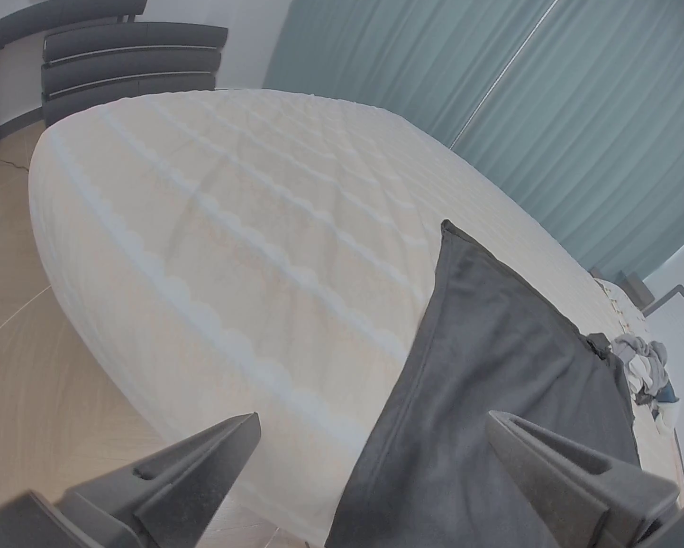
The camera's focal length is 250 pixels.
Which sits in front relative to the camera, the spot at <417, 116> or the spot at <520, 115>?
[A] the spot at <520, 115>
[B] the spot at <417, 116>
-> A
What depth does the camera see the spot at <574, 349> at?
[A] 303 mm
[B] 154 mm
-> A
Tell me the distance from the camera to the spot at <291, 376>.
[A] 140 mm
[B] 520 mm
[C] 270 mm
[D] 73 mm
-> A
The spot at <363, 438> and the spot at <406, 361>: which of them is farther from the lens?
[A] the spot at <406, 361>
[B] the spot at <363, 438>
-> A
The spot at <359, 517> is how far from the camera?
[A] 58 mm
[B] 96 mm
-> B
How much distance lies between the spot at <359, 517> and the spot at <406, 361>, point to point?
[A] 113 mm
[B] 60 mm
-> A
